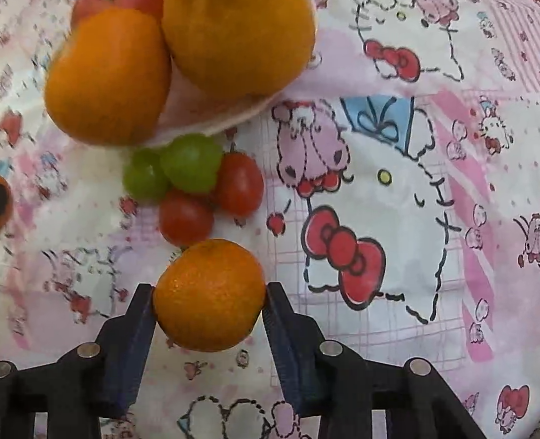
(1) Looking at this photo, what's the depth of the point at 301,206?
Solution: 0.175 m
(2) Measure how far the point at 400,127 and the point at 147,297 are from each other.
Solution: 0.169 m
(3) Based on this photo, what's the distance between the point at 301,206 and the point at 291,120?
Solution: 0.053 m
